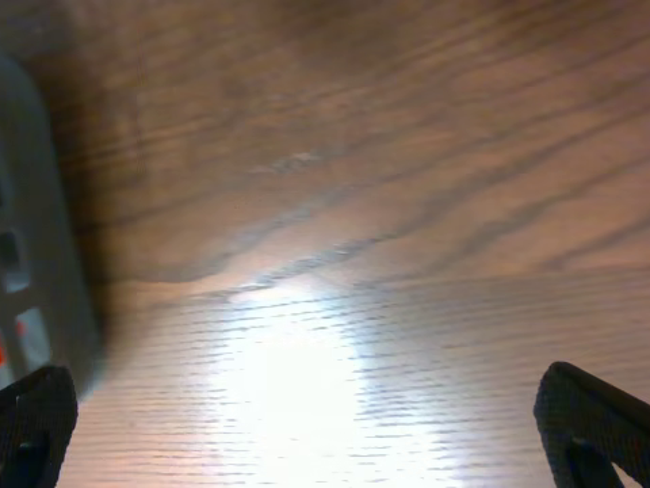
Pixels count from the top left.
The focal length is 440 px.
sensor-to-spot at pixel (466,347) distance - 20.5 centimeters
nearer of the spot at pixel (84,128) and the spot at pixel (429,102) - the spot at pixel (429,102)
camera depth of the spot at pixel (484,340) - 20.2 centimeters
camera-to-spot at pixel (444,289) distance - 20.0 centimeters
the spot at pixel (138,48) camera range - 20.2 centimeters
